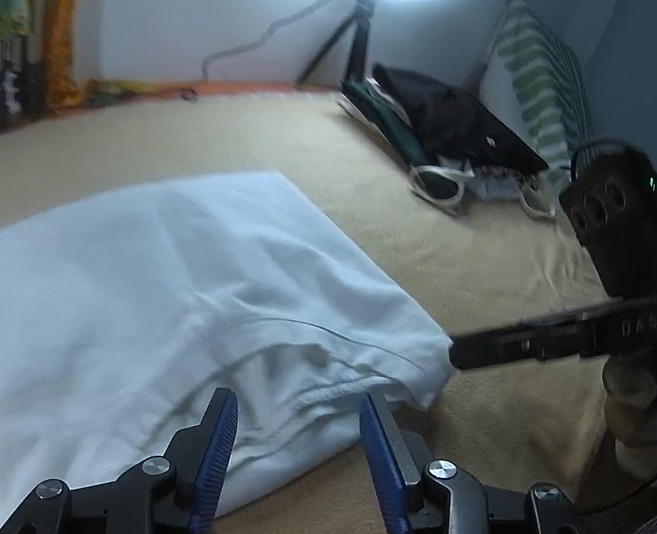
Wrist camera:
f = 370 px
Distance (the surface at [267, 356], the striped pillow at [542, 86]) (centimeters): 87
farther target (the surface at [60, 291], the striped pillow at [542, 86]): striped pillow at [542, 86]
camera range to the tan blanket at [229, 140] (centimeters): 34
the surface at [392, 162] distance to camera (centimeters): 41
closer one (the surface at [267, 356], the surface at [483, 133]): surface at [267, 356]
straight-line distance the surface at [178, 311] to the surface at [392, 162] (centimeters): 32
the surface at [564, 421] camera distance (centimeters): 23
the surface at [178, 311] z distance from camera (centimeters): 18
